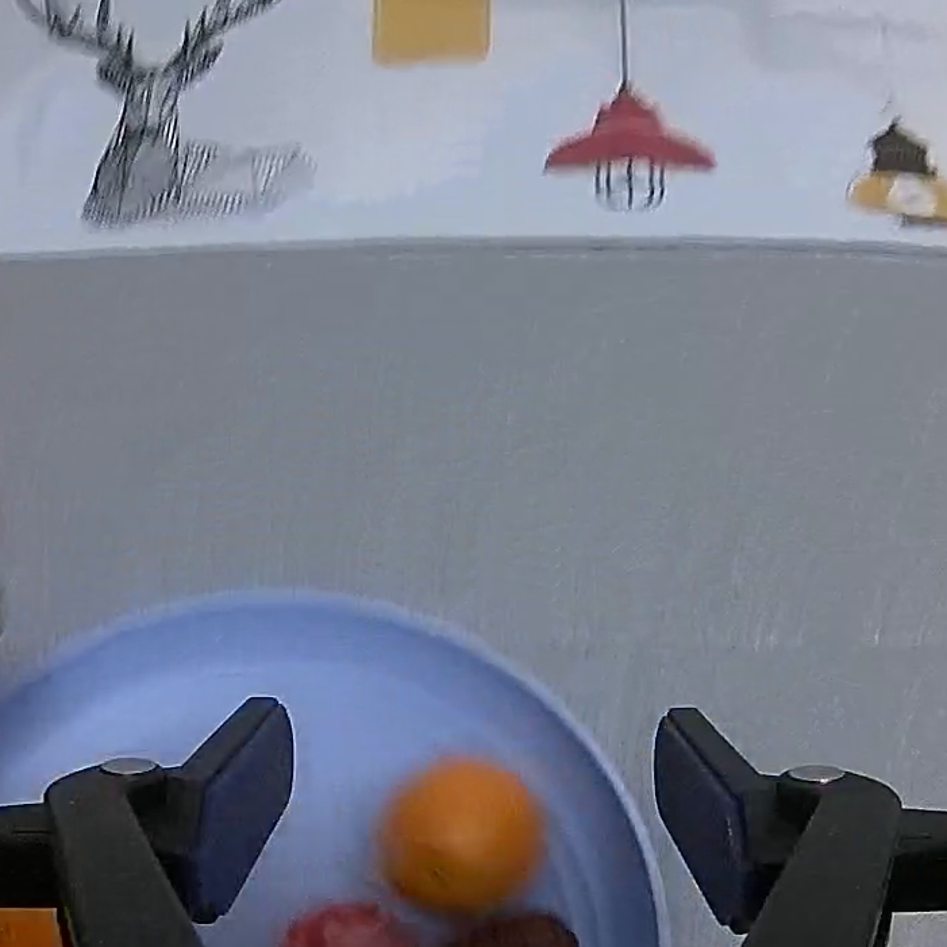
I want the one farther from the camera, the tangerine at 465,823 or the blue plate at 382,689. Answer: blue plate
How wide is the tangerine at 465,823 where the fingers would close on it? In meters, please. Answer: 0.037
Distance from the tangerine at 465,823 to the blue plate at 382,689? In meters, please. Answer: 0.063
